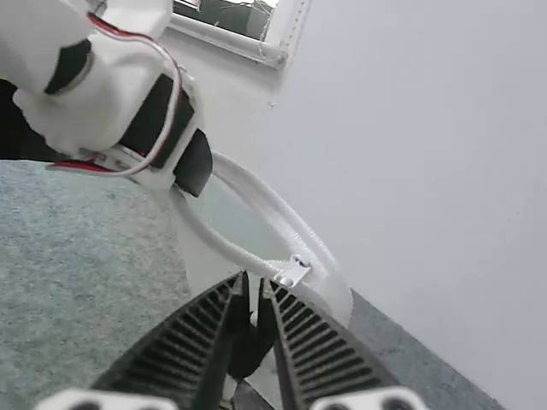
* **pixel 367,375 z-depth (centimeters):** 8.3
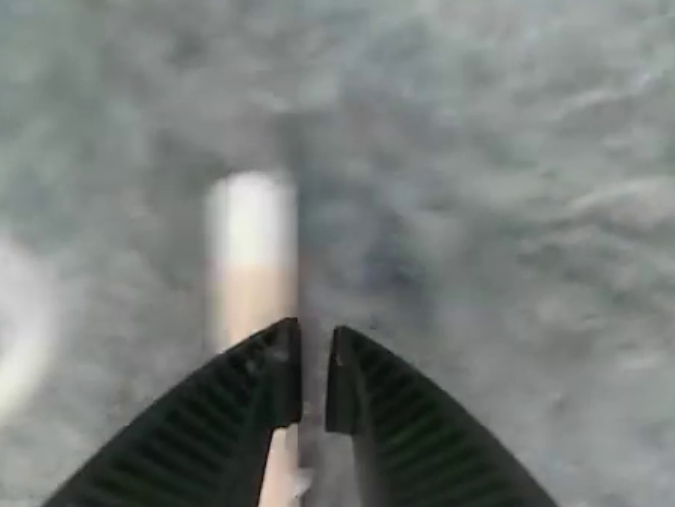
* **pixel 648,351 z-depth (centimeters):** 12.7
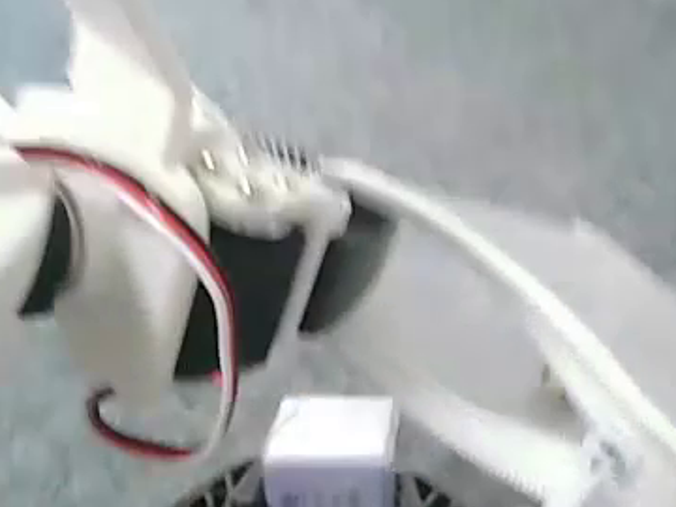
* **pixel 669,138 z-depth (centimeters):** 44.3
